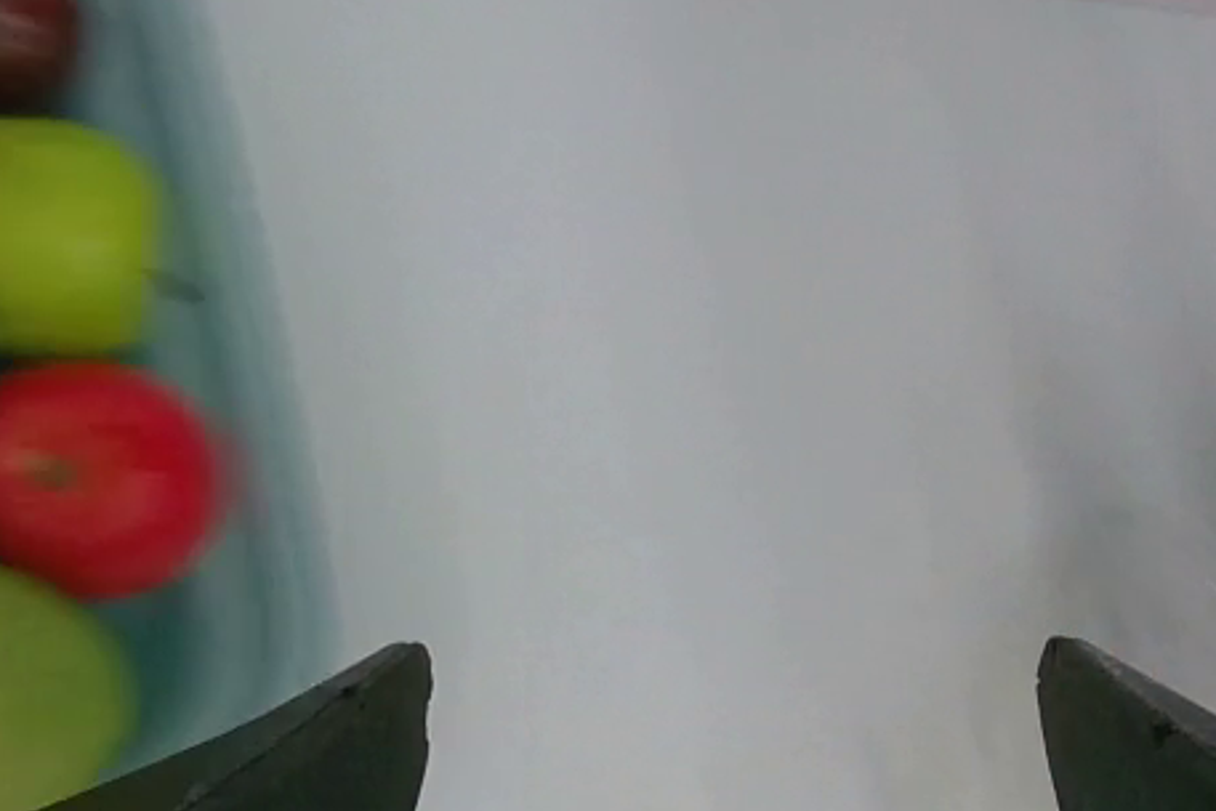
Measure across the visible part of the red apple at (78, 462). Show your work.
Actual size ≈ 6.9 cm
Endpoints: (78, 365), (78, 596)
Size in pixels = 596 − 365 = 231 px
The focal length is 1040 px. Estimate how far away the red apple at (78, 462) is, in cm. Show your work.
Depth = focal length × actual size / size in pixels = 1040 × 6.9 / 231 = 31.1 cm
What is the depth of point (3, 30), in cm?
31.6
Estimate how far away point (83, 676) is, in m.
0.286
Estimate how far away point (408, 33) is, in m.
0.445
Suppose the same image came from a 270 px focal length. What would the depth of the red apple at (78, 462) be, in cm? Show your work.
Depth = focal length × actual size / size in pixels = 270 × 6.9 / 231 = 8.1 cm
